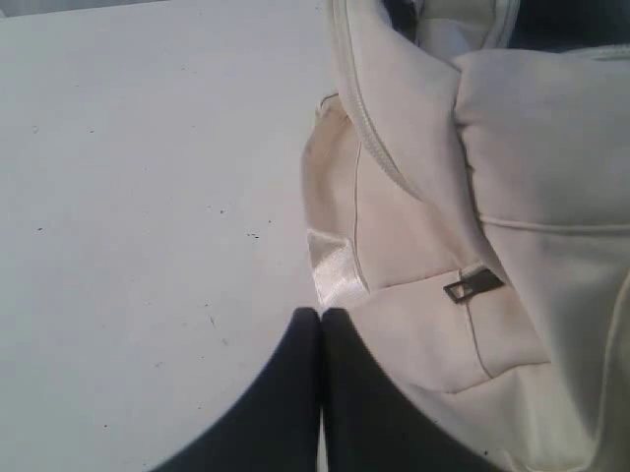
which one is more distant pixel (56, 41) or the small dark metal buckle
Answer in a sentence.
Pixel (56, 41) lies farther out.
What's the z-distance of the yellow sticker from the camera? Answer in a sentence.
I can't find the yellow sticker in this picture.
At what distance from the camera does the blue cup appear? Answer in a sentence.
I don't see any blue cup in this image.
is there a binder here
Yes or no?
no
